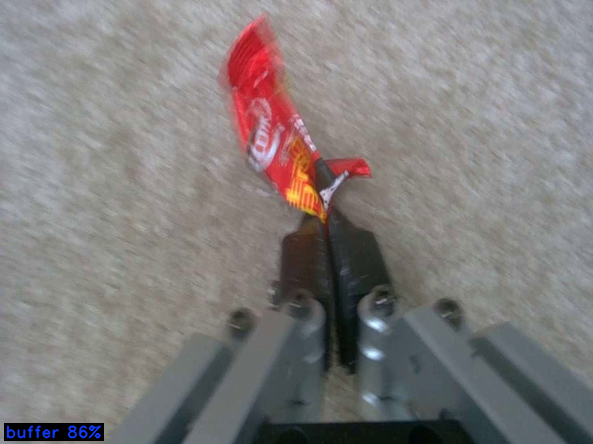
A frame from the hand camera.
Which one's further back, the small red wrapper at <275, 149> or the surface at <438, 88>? the surface at <438, 88>
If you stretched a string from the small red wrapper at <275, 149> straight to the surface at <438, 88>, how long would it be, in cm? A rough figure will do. ~9cm
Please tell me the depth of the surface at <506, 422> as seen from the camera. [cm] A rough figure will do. ~5cm
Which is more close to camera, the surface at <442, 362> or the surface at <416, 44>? the surface at <442, 362>
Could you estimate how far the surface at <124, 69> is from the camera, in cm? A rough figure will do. ~13cm
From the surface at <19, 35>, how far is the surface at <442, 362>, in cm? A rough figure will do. ~18cm
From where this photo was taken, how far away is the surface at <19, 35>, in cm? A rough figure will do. ~12cm
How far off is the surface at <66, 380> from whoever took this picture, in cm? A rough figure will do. ~11cm
